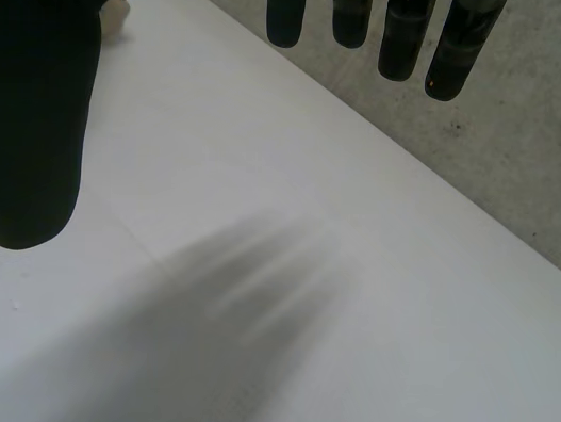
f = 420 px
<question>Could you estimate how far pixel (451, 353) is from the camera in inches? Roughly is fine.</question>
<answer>17 inches</answer>
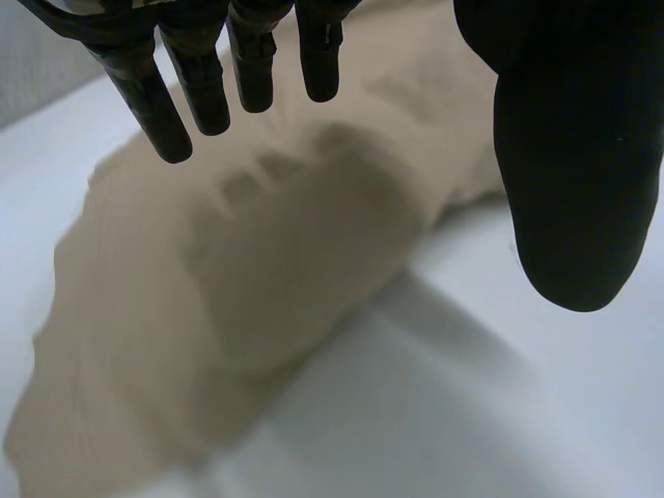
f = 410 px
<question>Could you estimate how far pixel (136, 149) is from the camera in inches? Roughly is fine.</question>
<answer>16 inches</answer>
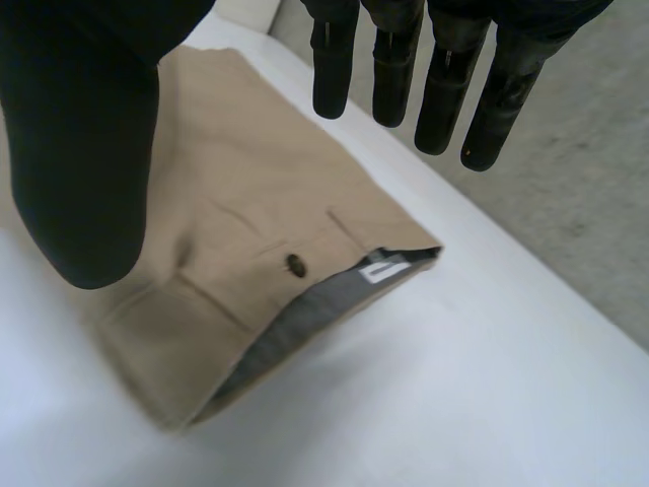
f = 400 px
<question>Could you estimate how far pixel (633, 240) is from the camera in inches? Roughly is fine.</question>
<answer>22 inches</answer>
